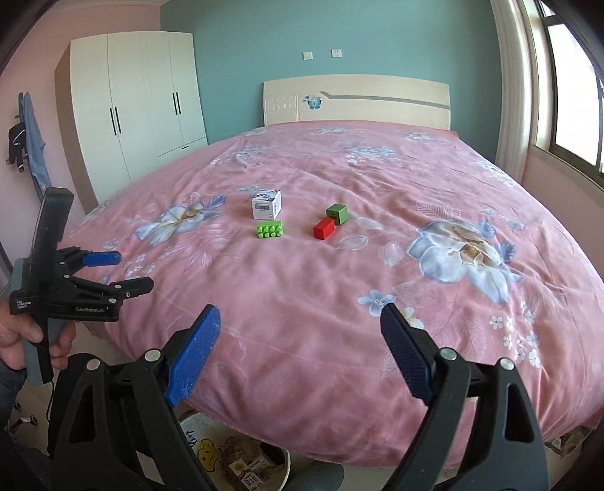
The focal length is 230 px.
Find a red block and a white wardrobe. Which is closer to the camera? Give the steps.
Red block: pixel (323, 229), depth ≈ 38.8 cm
White wardrobe: pixel (136, 102), depth ≈ 143.1 cm
Compare the depths: 38.8 < 143.1
Closer: red block
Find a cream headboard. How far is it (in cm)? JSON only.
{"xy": [356, 101], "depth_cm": 173.5}
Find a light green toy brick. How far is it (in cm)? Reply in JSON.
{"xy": [268, 229], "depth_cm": 39.8}
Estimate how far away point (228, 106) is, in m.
2.189
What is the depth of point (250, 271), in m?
0.326
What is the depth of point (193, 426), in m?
0.350
